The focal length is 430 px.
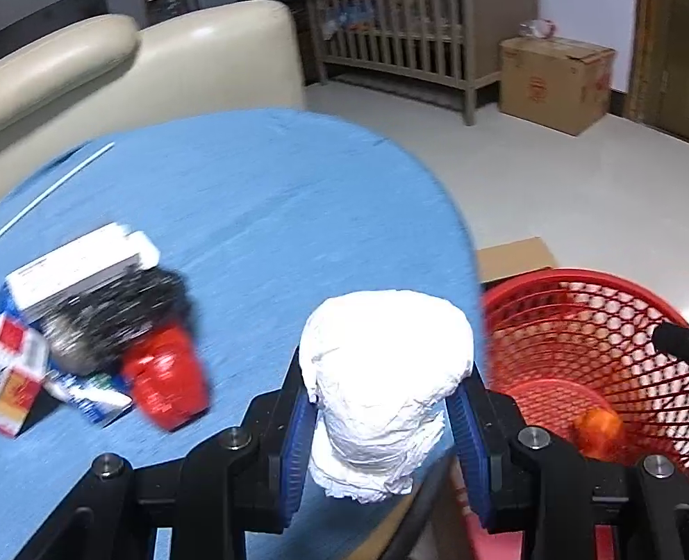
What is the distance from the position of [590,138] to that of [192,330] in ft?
6.40

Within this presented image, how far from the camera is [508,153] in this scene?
1630 mm

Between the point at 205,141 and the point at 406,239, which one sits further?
the point at 205,141

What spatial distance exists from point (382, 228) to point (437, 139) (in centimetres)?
158.5

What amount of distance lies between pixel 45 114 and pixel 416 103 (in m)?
1.92

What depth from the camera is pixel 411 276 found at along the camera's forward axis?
326 millimetres

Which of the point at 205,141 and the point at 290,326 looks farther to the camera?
the point at 205,141

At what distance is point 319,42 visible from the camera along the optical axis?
241.3cm

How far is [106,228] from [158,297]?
0.311 feet

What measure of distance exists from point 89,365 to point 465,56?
190.3 cm

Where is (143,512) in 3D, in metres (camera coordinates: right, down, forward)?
(-0.039, 0.045, 0.067)

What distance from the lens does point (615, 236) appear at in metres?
1.18

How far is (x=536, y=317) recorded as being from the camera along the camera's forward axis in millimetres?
389

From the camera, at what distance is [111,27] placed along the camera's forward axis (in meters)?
0.63

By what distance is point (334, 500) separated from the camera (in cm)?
20.9

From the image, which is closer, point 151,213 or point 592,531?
point 592,531

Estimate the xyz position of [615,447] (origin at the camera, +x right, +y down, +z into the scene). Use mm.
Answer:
(260, 171, 333)

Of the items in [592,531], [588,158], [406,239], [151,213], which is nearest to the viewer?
[592,531]

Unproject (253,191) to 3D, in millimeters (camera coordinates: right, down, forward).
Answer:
(-103, -97, 461)

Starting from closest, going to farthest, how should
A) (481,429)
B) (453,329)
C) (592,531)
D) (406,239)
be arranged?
1. (592,531)
2. (481,429)
3. (453,329)
4. (406,239)

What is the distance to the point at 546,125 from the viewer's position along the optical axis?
5.828 feet

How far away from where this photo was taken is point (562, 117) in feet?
5.49

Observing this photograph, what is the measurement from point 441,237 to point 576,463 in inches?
11.83
